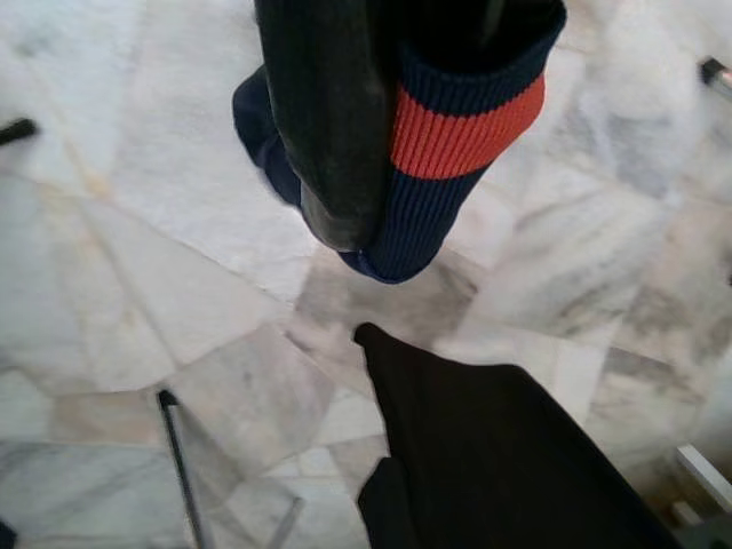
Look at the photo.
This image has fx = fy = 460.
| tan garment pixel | not visible |
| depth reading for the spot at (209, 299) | 75.5 cm |
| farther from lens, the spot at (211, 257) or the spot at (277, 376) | the spot at (277, 376) |
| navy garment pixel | (459, 125) |
